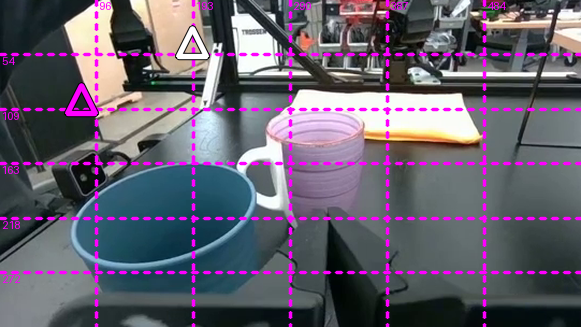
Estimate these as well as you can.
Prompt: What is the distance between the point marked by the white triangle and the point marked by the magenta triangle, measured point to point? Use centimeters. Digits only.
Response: 158

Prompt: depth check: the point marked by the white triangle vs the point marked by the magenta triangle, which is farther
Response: point marked by the white triangle

